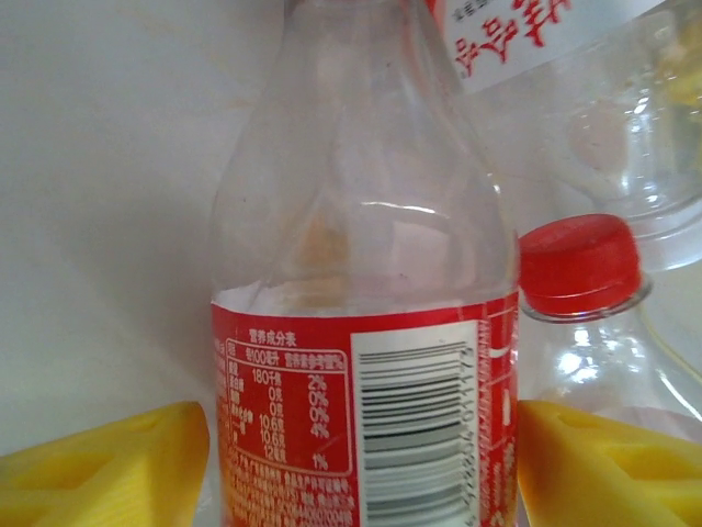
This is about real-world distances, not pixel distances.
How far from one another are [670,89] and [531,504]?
0.323 ft

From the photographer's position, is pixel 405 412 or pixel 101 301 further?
pixel 101 301

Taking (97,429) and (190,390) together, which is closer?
(97,429)

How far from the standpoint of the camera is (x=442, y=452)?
65mm

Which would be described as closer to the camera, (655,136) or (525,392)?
(655,136)

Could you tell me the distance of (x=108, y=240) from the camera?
0.098 meters

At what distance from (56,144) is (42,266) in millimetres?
27

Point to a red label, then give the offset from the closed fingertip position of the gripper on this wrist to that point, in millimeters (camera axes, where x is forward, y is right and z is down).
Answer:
(362, 417), offset (-31, 0, -13)

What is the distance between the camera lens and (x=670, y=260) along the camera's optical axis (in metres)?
0.123

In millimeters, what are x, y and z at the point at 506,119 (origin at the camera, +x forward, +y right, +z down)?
(143, 52, -48)

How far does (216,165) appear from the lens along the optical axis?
0.107 m

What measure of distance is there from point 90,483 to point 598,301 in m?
0.109

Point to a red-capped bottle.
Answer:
(578,265)

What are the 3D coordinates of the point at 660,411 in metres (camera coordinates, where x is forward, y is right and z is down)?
(0.187, 0.135, 0.065)

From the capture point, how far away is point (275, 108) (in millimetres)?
112

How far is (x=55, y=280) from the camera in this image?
0.310 ft

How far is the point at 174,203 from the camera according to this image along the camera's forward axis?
0.104 m

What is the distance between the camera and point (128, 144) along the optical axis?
9.9 cm
